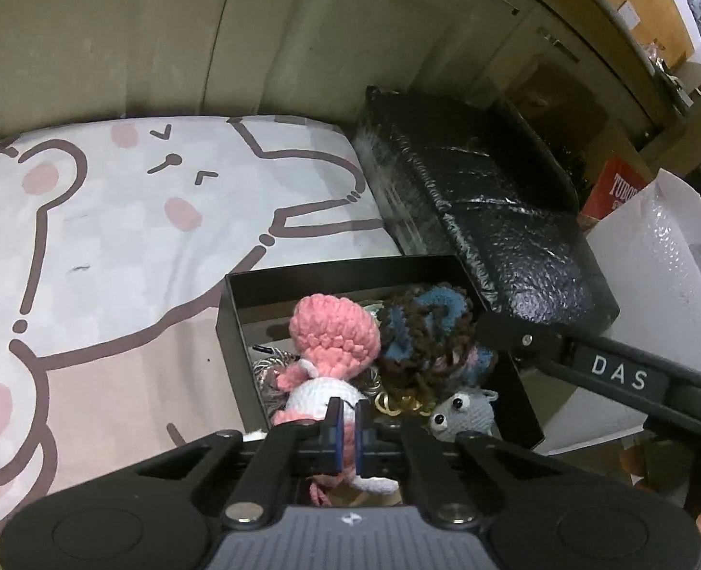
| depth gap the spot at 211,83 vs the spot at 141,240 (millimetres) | 76 |
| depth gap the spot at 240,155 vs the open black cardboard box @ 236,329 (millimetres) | 164 |
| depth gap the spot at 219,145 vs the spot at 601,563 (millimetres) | 319 |
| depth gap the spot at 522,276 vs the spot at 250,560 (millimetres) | 270 |
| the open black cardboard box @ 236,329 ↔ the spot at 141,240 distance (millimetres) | 146 |
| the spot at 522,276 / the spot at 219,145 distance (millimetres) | 337 |
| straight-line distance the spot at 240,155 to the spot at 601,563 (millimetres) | 405 |
